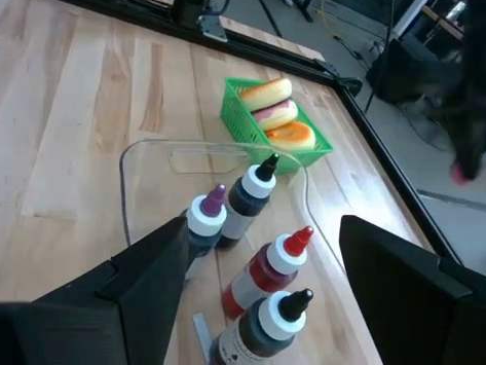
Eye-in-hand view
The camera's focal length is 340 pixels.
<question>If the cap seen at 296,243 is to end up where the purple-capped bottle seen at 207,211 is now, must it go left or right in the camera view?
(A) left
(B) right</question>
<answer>(A) left</answer>
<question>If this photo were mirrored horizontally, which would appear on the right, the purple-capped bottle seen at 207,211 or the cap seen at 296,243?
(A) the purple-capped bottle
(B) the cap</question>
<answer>(A) the purple-capped bottle</answer>
